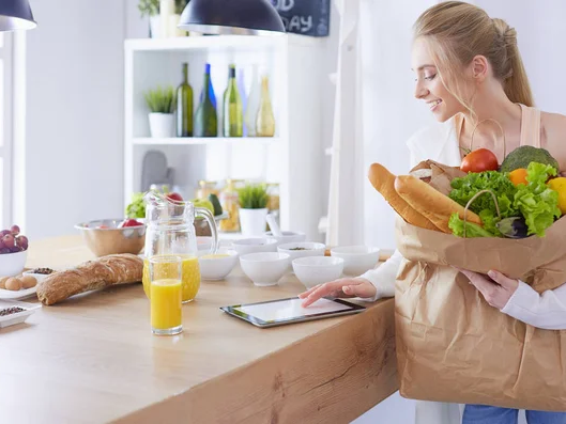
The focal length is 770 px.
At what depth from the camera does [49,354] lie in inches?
49.3

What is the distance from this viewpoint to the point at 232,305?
157cm

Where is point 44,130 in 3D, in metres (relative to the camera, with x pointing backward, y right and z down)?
(-3.70, -1.15, -0.39)

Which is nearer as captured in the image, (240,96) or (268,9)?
(268,9)

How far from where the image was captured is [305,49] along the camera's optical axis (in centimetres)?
349

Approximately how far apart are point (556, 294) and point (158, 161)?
2782 millimetres

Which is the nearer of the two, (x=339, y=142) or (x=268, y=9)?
(x=268, y=9)

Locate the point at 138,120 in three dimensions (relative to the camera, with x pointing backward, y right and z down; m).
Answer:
(-3.84, -0.72, -0.46)

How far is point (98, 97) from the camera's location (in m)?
4.02

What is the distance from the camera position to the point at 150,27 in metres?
3.84

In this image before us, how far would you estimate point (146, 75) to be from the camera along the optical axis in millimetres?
3874

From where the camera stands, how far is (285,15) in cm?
350

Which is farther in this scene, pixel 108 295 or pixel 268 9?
pixel 268 9

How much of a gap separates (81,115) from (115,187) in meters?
0.46

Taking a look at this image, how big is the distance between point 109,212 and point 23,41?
3.42 ft

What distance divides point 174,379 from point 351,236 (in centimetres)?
213

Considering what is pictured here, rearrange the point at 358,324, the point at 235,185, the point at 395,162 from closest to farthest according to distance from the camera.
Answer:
1. the point at 358,324
2. the point at 395,162
3. the point at 235,185

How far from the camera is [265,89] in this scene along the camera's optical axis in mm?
3585

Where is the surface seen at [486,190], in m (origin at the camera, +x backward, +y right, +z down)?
(-1.30, 0.35, -0.04)

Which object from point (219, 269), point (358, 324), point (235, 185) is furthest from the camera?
point (235, 185)

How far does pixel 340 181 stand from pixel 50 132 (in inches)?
59.1

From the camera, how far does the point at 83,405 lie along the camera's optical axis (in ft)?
3.30

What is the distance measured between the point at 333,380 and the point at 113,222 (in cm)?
101
